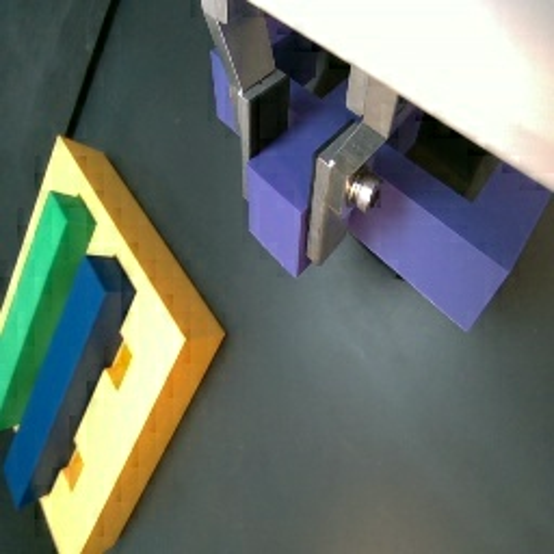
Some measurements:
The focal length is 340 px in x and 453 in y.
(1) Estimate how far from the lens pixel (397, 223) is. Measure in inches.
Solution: 5.8 inches
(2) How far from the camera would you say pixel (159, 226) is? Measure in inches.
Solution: 13.6 inches
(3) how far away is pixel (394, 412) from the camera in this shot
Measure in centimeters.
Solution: 23.2 centimeters
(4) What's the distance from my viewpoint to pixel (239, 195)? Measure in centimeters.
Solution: 29.9 centimeters
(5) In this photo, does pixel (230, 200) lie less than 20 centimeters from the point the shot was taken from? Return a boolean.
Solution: false
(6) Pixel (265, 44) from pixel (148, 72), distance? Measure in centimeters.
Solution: 27.7 centimeters
